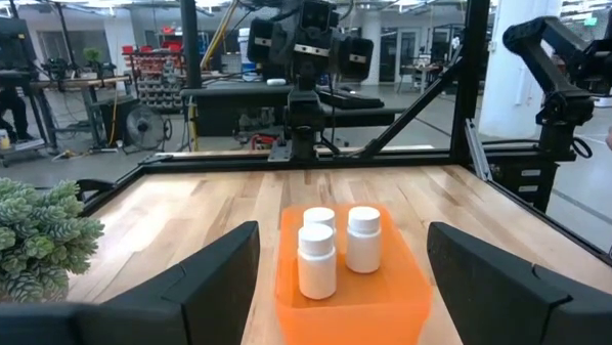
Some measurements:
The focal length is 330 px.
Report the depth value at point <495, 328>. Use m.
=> It's about 0.071 m away.
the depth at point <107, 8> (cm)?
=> 394.1 cm or so.
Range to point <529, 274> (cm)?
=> Maybe 6.7 cm.
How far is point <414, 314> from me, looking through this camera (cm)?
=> Depth: 25.7 cm.
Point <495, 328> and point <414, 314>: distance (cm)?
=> 20.7 cm
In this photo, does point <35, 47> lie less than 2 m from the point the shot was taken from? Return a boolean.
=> False
